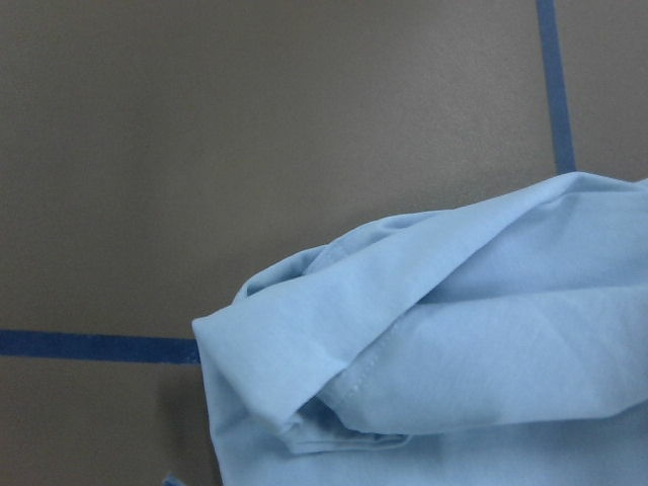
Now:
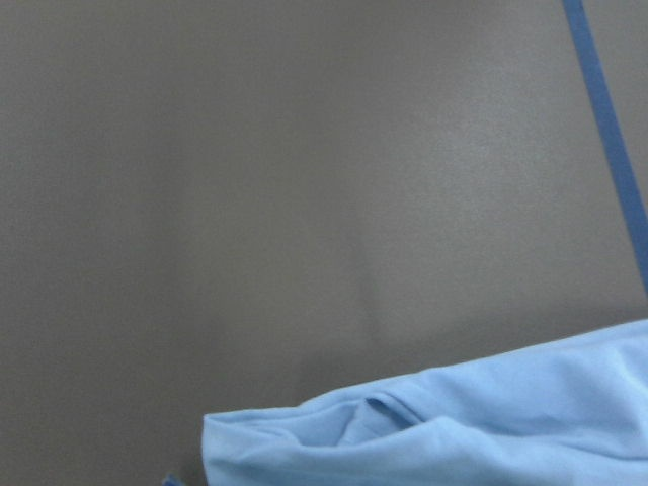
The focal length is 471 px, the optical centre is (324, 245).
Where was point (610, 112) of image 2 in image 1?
[551, 20]
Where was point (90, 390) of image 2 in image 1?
[79, 186]
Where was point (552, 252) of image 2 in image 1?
[484, 124]
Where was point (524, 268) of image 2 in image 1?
[460, 134]
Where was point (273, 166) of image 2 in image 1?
[256, 26]
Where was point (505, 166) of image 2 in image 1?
[456, 51]
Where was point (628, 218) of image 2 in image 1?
[552, 105]
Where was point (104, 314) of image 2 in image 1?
[96, 128]
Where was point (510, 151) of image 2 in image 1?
[462, 40]
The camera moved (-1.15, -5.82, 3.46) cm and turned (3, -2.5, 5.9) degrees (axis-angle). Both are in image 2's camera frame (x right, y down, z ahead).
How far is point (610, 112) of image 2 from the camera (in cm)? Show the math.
Match in image 1: (551, 20)
Lens distortion: small
Corrected for the turn = (551, 20) rotated by (-3, 2.5, -5.9) degrees = (548, 22)
Parallax in y = 22 − 112 = -90 px
Pixels from centre = 22 − 245 = -223 px
Depth = (focal length × move down − pixels from centre × move ahead) / parallax = (471 × (-5.82) − (-223) × 3.46) / (-90) = (-2741.22 − (-771.58)) / (-90) = -1969.64 / (-90) = 21.9 cm
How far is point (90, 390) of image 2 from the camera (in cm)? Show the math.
Match in image 1: (79, 186)
Lens distortion: small
Corrected for the turn = (79, 186) rotated by (-3, 2.5, -5.9) degrees = (102, 236)
Parallax in y = 236 − 390 = -154 px
Pixels from centre = 236 − 245 = -9 px
Depth = (focal length × move down − pixels from centre × move ahead) / parallax = (471 × (-5.82) − (-9) × 3.46) / (-154) = (-2741.22 − (-31.14)) / (-154) = -2710.08 / (-154) = 17.6 cm
